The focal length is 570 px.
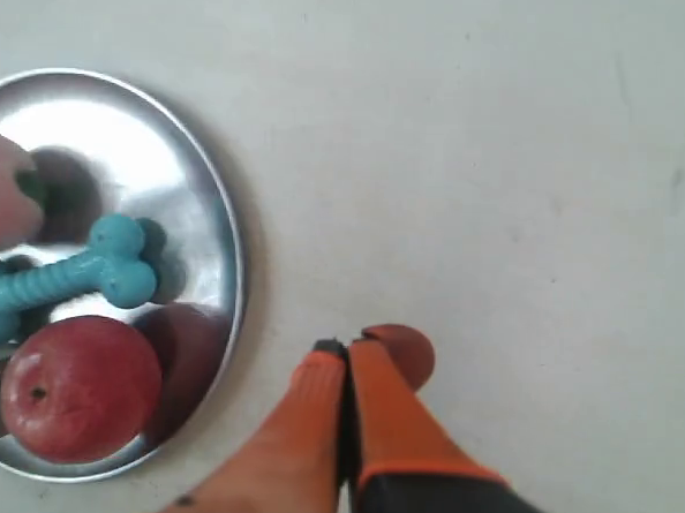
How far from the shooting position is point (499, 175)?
1.069ft

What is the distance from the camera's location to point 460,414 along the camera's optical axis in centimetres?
33.6

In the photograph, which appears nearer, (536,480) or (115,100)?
(536,480)

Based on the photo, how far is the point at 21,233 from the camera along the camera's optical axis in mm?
371

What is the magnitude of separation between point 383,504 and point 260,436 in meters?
0.023

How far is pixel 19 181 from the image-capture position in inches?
14.27

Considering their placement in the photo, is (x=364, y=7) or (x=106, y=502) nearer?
(x=364, y=7)

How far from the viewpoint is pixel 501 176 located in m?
0.326

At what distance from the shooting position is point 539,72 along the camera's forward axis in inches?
12.49

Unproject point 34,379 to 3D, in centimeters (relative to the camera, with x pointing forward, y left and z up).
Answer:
(31.1, 16.4, -6.5)

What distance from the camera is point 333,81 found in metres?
0.350

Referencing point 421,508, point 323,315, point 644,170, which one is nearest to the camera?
point 421,508

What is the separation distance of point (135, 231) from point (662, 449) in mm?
329

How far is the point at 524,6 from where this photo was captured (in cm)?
31.7

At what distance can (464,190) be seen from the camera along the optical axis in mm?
331

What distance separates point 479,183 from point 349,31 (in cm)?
12.4

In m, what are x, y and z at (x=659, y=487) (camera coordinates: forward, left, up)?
(0.309, -0.169, -0.123)

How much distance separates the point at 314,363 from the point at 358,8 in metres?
0.295

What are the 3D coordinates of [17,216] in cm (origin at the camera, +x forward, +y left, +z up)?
(36.4, 20.4, 2.6)

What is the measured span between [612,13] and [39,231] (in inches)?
15.22

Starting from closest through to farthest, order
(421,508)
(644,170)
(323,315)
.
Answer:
(421,508) < (644,170) < (323,315)

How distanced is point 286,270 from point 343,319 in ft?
0.157

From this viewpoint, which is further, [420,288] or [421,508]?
[420,288]
